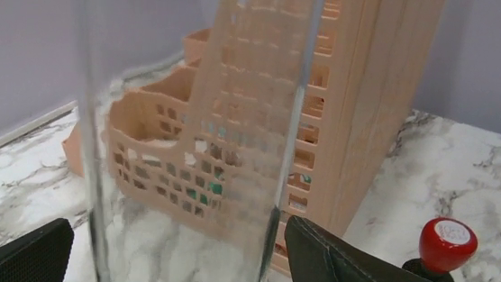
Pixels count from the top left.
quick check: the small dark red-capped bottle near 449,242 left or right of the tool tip I'd say right.
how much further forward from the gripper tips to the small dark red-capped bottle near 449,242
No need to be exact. About 2 inches.
